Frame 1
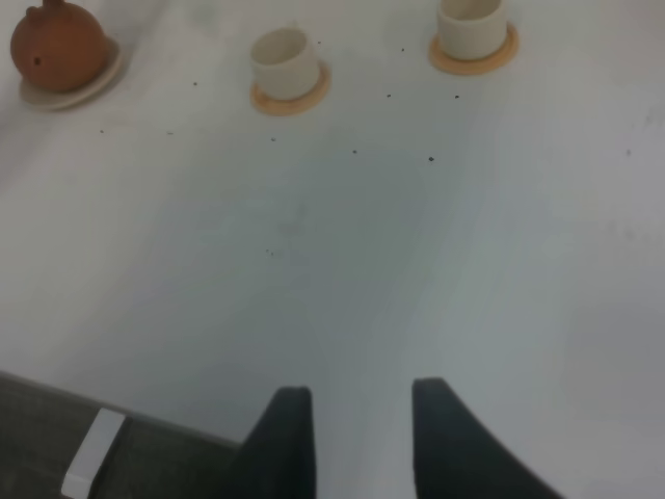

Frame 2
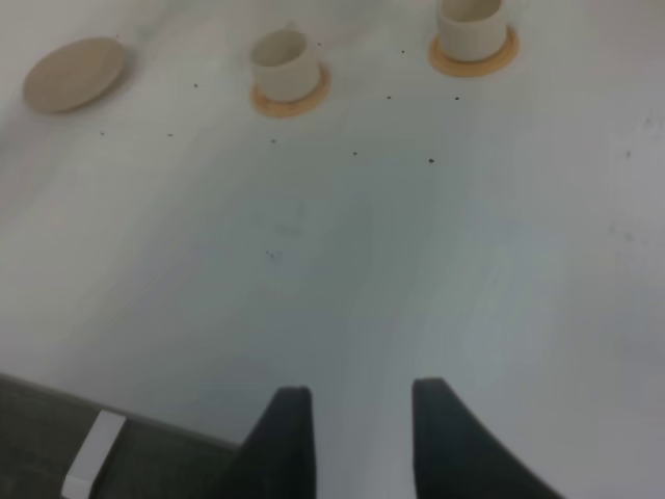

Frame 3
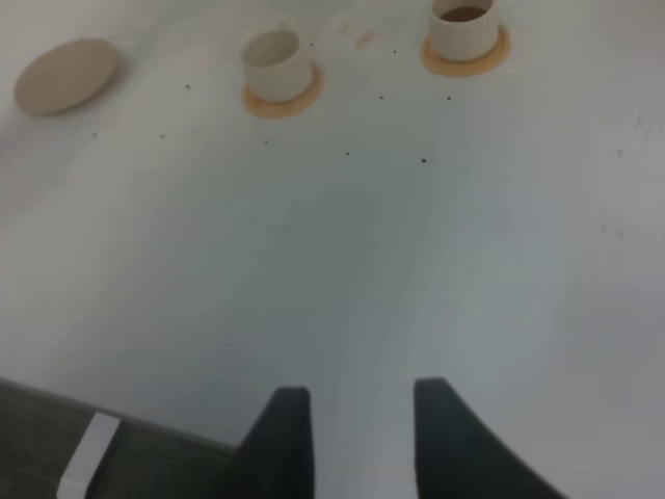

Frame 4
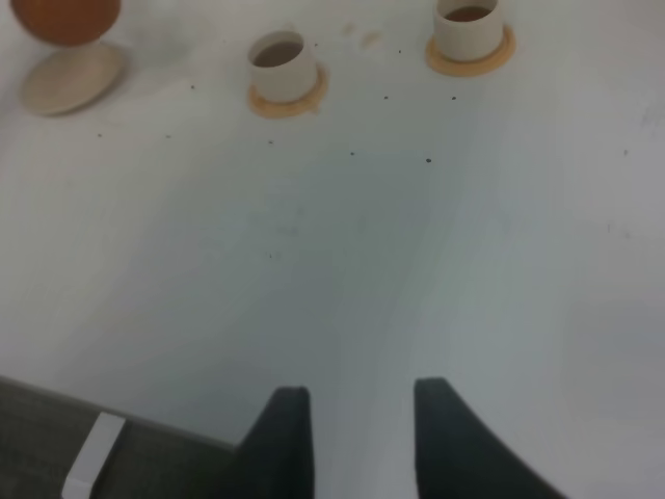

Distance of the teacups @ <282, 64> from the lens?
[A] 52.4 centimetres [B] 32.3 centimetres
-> [A]
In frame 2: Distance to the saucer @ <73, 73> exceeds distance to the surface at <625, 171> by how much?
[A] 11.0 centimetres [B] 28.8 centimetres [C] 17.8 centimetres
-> [C]
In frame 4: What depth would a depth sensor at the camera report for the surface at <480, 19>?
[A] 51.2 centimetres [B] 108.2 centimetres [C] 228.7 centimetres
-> [A]
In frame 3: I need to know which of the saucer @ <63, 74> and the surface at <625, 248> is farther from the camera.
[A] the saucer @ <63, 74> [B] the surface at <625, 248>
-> [A]
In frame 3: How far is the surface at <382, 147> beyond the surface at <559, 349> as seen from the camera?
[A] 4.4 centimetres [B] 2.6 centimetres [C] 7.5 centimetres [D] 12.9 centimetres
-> [D]
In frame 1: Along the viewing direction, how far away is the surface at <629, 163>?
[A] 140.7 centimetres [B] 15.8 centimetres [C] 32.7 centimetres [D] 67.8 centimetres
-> [C]
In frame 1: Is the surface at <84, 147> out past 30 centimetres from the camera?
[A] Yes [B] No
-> [A]
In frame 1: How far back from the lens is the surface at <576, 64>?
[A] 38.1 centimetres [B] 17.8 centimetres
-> [A]
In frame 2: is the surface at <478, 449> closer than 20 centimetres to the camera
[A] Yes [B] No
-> [A]
